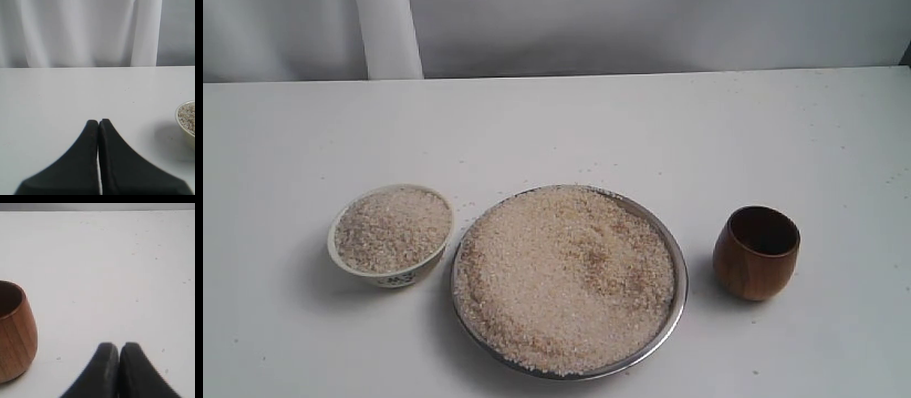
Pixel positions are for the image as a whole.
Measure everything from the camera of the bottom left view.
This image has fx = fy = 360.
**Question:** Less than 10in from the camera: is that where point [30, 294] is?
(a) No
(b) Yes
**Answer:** a

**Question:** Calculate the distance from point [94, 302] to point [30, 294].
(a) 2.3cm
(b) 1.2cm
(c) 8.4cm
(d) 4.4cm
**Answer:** c

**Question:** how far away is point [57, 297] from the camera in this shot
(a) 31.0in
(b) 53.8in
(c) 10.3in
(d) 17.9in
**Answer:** d

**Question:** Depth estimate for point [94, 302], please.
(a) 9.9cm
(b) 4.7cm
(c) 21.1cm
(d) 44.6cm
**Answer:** d

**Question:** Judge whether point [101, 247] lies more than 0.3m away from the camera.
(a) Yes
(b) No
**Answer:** a

